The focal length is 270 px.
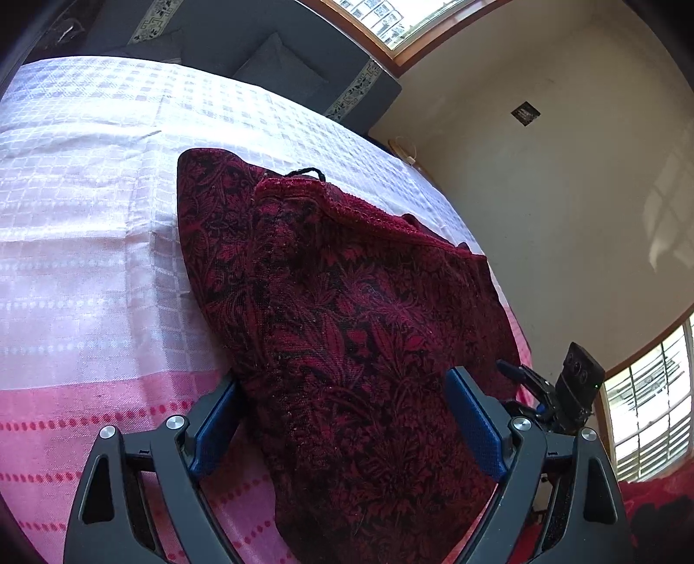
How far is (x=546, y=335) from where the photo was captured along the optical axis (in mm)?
1393

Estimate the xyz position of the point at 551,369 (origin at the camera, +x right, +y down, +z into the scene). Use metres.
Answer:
(1.384, 0.520, 1.372)

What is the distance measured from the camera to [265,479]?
89 millimetres

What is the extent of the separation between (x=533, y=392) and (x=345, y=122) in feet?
4.57

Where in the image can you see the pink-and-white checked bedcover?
(87, 269)

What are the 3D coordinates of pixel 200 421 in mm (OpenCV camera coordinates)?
(-47, 40, 68)

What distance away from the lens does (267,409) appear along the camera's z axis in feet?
0.28

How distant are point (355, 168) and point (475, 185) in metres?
1.66

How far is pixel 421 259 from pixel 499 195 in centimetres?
181.7

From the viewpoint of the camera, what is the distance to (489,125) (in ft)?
4.91

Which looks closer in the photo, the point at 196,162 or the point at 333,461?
the point at 333,461

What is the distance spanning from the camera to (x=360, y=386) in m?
0.10

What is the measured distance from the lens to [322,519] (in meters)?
0.08

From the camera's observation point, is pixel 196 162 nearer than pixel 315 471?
No

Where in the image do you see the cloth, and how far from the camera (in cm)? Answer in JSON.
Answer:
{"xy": [347, 326], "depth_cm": 10.9}

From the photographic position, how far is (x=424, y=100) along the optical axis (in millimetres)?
1446

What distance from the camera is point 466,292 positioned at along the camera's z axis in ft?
0.69

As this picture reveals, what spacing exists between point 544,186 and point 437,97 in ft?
3.19
